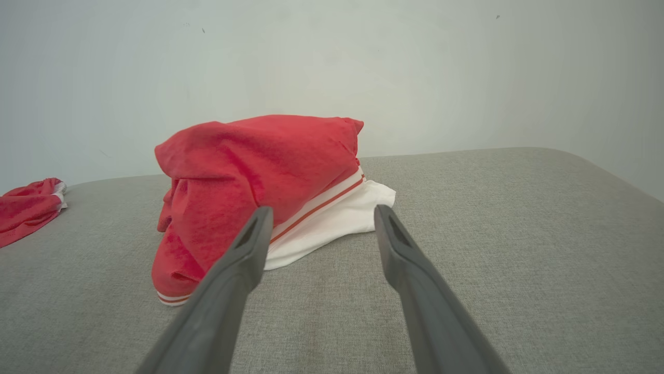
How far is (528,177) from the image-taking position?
33.2cm

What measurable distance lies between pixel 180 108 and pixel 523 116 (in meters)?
0.782

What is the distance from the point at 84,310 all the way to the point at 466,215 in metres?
0.384

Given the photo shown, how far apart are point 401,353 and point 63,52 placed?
0.915 metres

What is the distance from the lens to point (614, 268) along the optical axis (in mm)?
198

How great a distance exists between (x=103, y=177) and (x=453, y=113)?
3.157ft

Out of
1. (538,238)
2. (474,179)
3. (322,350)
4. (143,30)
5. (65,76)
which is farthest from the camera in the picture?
(65,76)

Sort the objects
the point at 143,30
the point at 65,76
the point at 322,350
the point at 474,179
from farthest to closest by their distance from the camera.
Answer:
the point at 65,76, the point at 143,30, the point at 474,179, the point at 322,350

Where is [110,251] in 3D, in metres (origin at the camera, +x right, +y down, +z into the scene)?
(-0.258, 0.051, 0.284)

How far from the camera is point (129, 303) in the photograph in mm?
223

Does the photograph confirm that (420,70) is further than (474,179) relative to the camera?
Yes

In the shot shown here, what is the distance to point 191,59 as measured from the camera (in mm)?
544

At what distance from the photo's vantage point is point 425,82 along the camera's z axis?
0.527 m

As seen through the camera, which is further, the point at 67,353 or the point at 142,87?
the point at 142,87

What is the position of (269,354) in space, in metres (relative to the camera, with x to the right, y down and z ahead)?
(-0.045, 0.103, 0.177)

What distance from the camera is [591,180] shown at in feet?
1.040

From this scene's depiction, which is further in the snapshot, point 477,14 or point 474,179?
point 477,14

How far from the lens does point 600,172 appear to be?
1.121 feet

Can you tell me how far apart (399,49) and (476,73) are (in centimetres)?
16.6

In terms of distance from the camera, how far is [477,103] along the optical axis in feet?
1.760

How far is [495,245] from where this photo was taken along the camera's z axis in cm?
23.1

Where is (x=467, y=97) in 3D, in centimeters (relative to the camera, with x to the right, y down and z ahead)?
(28.5, -23.4, 53.3)

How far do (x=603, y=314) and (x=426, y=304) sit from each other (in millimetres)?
200
